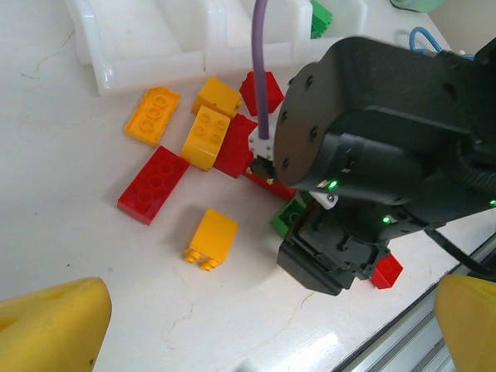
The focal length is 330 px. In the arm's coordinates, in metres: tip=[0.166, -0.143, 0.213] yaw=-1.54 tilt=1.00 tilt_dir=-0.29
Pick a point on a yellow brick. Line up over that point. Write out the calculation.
Yellow brick: at (214, 235)
Where the gripper would land: (160, 323)
Offset right in the picture: about 0.030 m
Offset up in the picture: about 0.067 m
Picture right, in the arm's axes = (cos(yaw), sin(yaw)) = (cos(-1.54), sin(-1.54)) = (0.031, -1.000)
Picture up, in the arm's axes = (-sin(yaw), cos(yaw)) = (1.000, 0.031)
Move = offset right * picture right + offset up * picture up = 0.030 * (0.031, -1.000) + 0.067 * (1.000, 0.031) = (0.068, -0.028) m
New position = tip + move = (0.166, -0.143) + (0.068, -0.028) = (0.234, -0.171) m
Distance to move = sqrt(0.068^2 + (-0.028)^2) = 0.074 m
Already lined up (within 0.02 m)? 0.074 >= 0.02, so no
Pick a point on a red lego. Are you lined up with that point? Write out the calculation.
Red lego: at (146, 193)
Where the gripper would land: (160, 323)
Offset right in the picture: about -0.028 m
Offset up in the picture: about 0.097 m
Picture right, in the arm's axes = (cos(yaw), sin(yaw)) = (cos(-1.54), sin(-1.54)) = (0.031, -1.000)
Picture up, in the arm's axes = (-sin(yaw), cos(yaw)) = (1.000, 0.031)
Move = offset right * picture right + offset up * picture up = -0.028 * (0.031, -1.000) + 0.097 * (1.000, 0.031) = (0.096, 0.031) m
New position = tip + move = (0.166, -0.143) + (0.096, 0.031) = (0.262, -0.112) m
Distance to move = sqrt(0.096^2 + 0.031^2) = 0.101 m
Lined up (within 0.02 m)? 0.101 >= 0.02, so no
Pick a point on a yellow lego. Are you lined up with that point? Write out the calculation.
Yellow lego: at (146, 126)
Where the gripper would land: (160, 323)
Offset right in the picture: about -0.039 m
Offset up in the picture: about 0.169 m
Picture right, in the arm's axes = (cos(yaw), sin(yaw)) = (cos(-1.54), sin(-1.54)) = (0.031, -1.000)
Picture up, in the arm's axes = (-sin(yaw), cos(yaw)) = (1.000, 0.031)
Move = offset right * picture right + offset up * picture up = -0.039 * (0.031, -1.000) + 0.169 * (1.000, 0.031) = (0.168, 0.044) m
New position = tip + move = (0.166, -0.143) + (0.168, 0.044) = (0.334, -0.099) m
Distance to move = sqrt(0.168^2 + 0.044^2) = 0.174 m
Lined up (within 0.02 m)? 0.174 >= 0.02, so no
